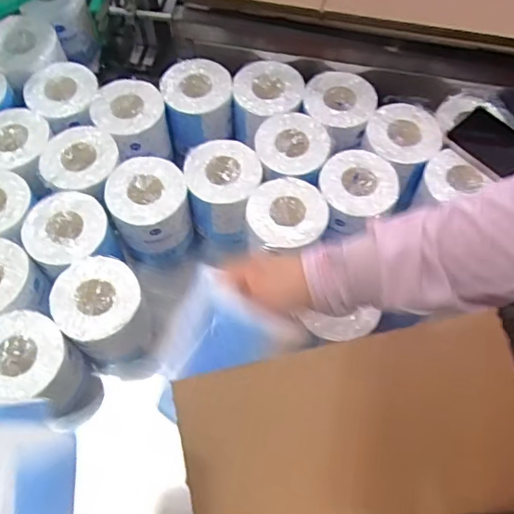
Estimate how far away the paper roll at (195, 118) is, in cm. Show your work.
Edge pixels: (182, 60), (181, 166)
True size ≈ 15.5 cm
Size in the image = √((182 − 181)² + (166 − 60)²) = 106 px
Focal length ≈ 530 px
Distance from the camera = focal length × true size ÷ size in the image = 530 × 15.5 ÷ 106 = 77.5 cm
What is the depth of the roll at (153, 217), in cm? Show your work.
Edge pixels: (148, 156), (148, 263)
True size ≈ 14.1 cm
Size in the image = 263 − 156 = 107 px
Distance from the camera = focal length × true size ÷ size in the image = 530 × 14.1 ÷ 107 = 69.8 cm
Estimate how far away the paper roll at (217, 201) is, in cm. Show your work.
Edge pixels: (223, 139), (223, 249)
True size ≈ 14.9 cm
Size in the image = 249 − 139 = 110 px
Distance from the camera = focal length × true size ÷ size in the image = 530 × 14.9 ÷ 110 = 71.8 cm
